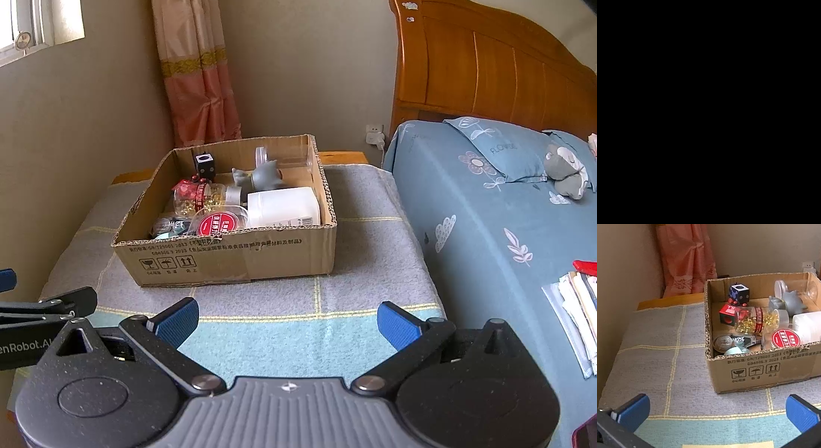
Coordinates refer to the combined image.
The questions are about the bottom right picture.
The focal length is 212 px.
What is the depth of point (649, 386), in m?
0.34
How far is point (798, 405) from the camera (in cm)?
11.6
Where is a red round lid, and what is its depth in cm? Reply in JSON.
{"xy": [786, 339], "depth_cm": 31.3}
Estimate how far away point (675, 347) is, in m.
0.40
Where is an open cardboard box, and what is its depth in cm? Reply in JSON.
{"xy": [788, 371], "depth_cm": 29.5}
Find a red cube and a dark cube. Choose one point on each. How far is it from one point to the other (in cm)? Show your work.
Red cube: at (729, 315), depth ≈ 39.4 cm
Dark cube: at (739, 293), depth ≈ 41.6 cm
Offset in the image plane ≈ 5.3 cm
Depth offset = 41.6 − 39.4 = 2.2 cm
Distance = √(offset in the image plane² + depth offset²) = √(5.3² + 2.2²) = 5.7 cm
